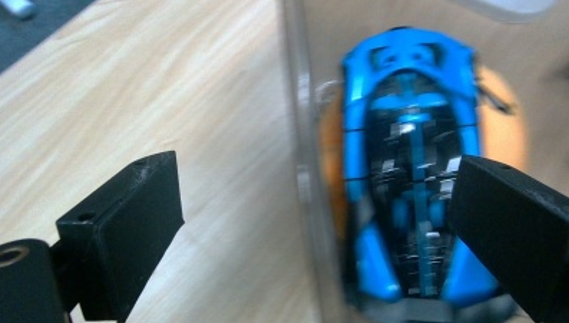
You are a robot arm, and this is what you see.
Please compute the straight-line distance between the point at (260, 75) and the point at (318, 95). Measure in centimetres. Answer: It comes to 6.0cm.
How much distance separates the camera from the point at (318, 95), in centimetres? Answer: About 29.0cm from the camera.
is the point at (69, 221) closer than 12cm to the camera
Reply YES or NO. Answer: YES
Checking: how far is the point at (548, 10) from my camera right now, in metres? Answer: The depth is 0.308m.
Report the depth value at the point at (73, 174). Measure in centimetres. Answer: It's 27.4cm away.
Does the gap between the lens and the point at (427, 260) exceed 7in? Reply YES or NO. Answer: NO
